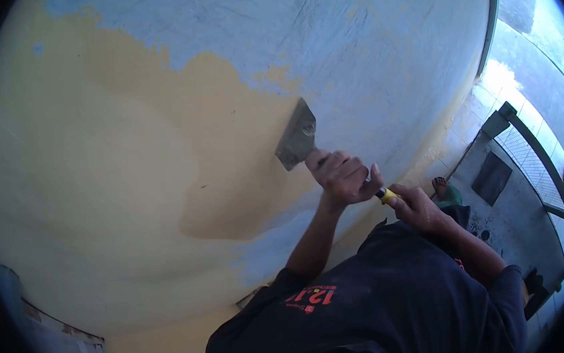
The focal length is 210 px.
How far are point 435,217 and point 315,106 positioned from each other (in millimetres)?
288

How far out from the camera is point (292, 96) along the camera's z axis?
249 mm

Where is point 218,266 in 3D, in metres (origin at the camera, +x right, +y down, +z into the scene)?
(-0.228, 0.325, 0.662)

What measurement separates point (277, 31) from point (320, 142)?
0.234m

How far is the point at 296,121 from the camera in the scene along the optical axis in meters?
0.279

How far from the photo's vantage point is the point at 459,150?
4.644 feet

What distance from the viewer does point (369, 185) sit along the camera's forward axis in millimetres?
278

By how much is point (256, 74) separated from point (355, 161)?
178 mm

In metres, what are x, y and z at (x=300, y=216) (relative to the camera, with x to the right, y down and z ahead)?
(0.057, 0.127, 0.634)

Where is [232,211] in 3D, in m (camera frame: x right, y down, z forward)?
(-0.098, 0.070, 0.392)

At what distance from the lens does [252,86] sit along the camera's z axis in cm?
20.7

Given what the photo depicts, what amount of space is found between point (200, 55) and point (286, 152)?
0.630 ft

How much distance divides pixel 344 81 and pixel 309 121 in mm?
90

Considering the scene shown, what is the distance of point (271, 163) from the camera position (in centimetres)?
33.2

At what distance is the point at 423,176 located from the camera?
5.553 feet

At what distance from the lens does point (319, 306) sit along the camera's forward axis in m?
0.229

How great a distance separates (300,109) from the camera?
0.882 feet

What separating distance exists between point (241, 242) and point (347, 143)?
1.342 ft
